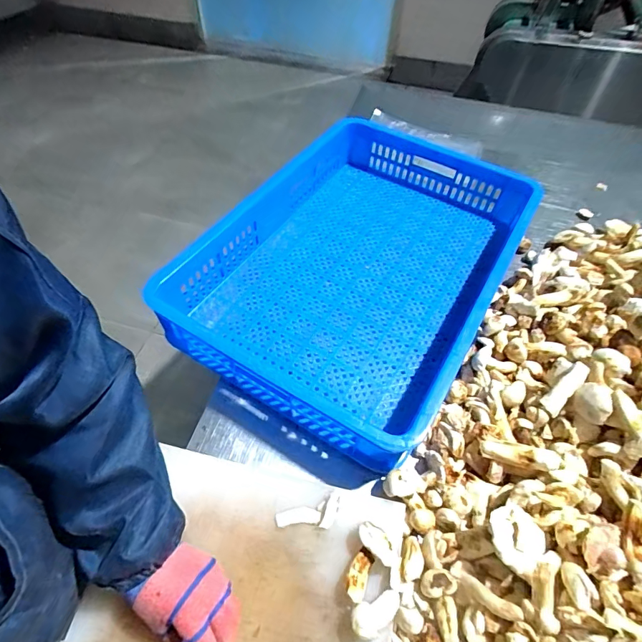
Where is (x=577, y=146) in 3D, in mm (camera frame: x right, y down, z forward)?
(612, -417, 965)

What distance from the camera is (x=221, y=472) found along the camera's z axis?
19.31 inches

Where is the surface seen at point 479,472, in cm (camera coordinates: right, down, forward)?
(20.0, 19.1, 51.0)

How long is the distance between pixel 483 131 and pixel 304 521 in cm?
117.0

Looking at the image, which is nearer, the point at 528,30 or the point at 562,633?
the point at 562,633

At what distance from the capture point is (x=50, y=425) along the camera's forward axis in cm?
30.3

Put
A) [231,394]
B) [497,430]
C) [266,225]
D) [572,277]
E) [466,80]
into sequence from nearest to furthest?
[497,430] < [231,394] < [572,277] < [266,225] < [466,80]

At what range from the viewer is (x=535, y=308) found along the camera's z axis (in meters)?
0.626

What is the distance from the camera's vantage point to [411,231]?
779mm

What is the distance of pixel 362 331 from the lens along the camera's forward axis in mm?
637

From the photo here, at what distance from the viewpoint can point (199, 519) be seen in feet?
1.498

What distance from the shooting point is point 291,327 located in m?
0.639

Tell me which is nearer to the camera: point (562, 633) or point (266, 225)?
point (562, 633)

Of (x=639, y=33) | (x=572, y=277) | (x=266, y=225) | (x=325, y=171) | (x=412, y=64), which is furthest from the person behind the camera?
(x=412, y=64)

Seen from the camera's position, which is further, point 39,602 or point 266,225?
point 266,225

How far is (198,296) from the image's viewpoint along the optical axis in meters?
0.655

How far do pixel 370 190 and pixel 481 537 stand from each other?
66.5 centimetres

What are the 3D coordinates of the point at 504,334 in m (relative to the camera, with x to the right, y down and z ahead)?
(0.277, 0.020, 0.611)

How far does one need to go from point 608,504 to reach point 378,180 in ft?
2.288

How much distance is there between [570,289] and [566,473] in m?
0.304

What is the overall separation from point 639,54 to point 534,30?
0.327 meters

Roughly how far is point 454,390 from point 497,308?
181 mm

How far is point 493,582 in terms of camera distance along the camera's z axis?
42.8 centimetres
